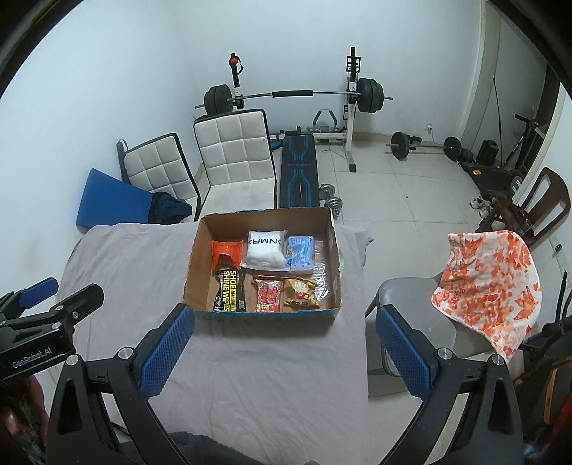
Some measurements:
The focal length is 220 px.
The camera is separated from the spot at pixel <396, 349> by 9 cm.
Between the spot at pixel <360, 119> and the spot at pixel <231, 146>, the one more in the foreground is the spot at pixel <231, 146>.
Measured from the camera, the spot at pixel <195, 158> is 187 cm away.
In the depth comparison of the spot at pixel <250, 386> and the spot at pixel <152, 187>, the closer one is the spot at pixel <250, 386>.
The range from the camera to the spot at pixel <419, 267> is 126 cm.
